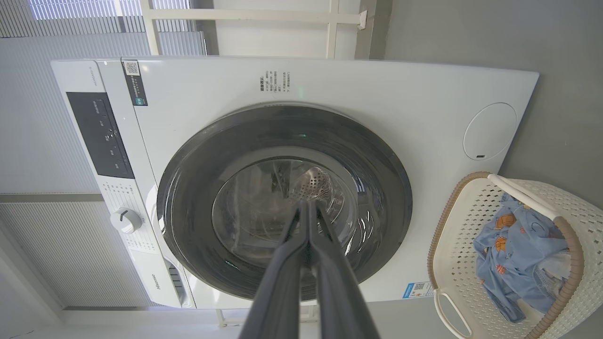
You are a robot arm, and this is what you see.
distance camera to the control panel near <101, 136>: 377 mm
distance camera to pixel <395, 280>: 566 mm
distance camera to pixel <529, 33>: 393 mm
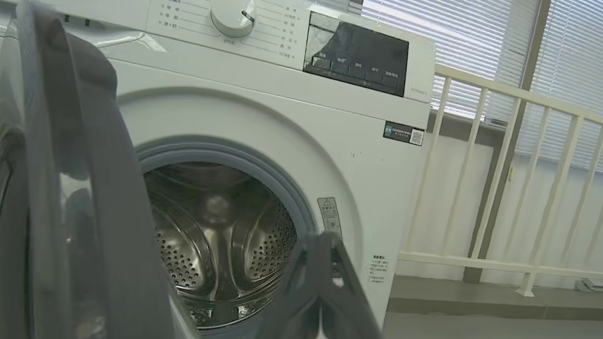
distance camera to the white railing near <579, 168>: 1470 mm
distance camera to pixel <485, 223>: 1479 mm
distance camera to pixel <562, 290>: 1620 mm
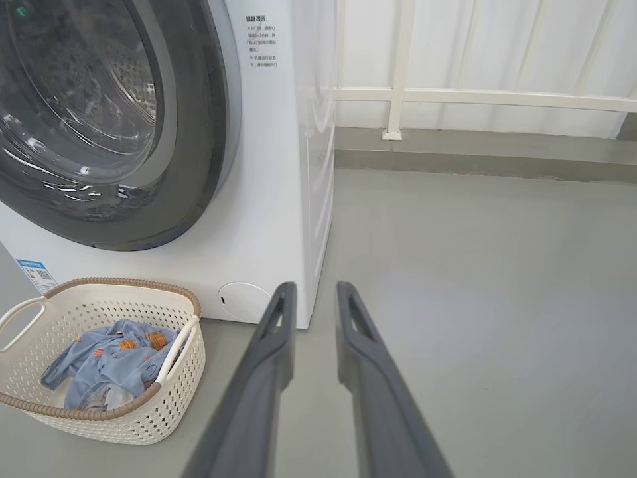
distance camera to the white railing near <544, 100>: 1024 mm
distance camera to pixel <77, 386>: 452 mm
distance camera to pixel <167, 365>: 385 mm
